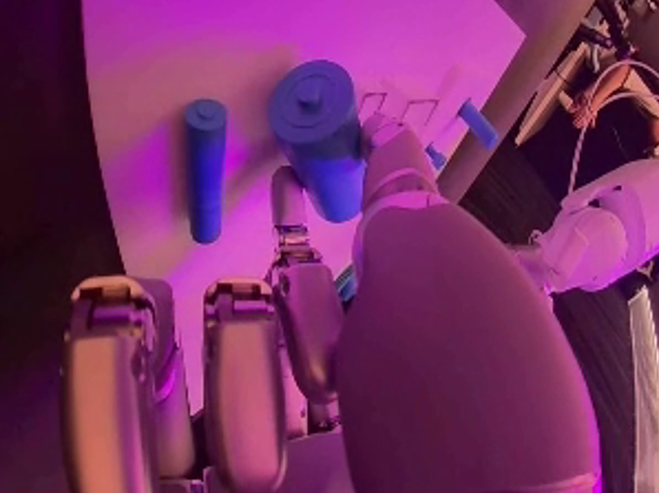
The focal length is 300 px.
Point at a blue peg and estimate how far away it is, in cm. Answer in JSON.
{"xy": [204, 164], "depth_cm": 9.1}
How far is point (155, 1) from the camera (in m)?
0.058
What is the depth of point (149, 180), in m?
0.093
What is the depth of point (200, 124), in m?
0.083
